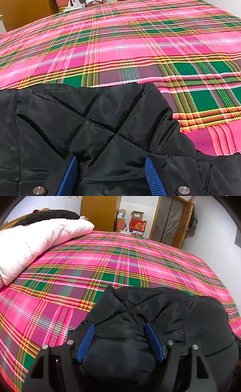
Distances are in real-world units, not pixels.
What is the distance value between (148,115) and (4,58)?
56.2cm

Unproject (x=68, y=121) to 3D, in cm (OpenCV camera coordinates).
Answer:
(-4.4, 1.9, 12.5)

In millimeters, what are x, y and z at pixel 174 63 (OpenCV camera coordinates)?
(94, -62, 259)

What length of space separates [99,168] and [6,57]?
1.807 ft

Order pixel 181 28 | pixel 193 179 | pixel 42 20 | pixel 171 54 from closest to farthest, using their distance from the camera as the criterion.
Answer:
pixel 193 179, pixel 171 54, pixel 181 28, pixel 42 20

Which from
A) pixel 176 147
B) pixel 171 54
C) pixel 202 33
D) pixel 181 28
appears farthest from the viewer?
pixel 181 28

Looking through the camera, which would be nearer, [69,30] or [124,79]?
[124,79]

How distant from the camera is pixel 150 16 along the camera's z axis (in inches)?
19.72

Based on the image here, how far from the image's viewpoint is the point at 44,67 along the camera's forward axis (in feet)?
1.003

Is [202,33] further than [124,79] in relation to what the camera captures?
Yes

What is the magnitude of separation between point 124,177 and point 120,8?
2.495 ft

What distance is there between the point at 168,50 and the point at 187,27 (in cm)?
17.5

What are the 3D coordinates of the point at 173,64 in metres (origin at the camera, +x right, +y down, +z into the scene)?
(0.091, -0.060, 0.258)

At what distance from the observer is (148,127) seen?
12.2 cm

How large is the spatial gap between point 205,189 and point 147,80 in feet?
0.561

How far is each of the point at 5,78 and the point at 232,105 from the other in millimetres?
463

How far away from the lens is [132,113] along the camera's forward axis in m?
0.126

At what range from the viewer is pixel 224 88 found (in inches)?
7.96

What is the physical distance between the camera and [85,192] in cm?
9.1

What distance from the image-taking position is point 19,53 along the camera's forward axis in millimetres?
432

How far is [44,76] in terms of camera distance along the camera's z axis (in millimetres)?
278

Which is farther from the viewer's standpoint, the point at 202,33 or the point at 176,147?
the point at 202,33

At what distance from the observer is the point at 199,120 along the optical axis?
17.0cm
